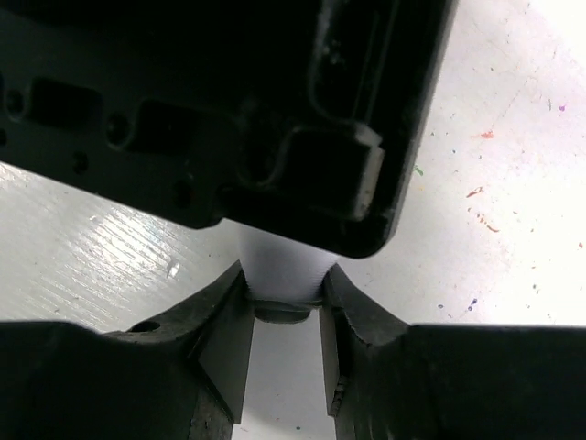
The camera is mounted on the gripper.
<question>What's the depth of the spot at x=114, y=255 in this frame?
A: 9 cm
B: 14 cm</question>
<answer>B: 14 cm</answer>
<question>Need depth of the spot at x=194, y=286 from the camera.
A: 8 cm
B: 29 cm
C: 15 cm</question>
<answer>C: 15 cm</answer>
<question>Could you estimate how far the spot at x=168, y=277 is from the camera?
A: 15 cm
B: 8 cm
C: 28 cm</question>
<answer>A: 15 cm</answer>
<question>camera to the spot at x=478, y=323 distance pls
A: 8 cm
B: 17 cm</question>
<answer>B: 17 cm</answer>
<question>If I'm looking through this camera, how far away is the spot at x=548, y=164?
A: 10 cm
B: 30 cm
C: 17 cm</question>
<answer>C: 17 cm</answer>
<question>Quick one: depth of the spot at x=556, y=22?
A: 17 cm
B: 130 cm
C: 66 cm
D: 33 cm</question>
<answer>A: 17 cm</answer>
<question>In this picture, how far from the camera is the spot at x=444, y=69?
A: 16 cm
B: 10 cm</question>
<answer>A: 16 cm</answer>
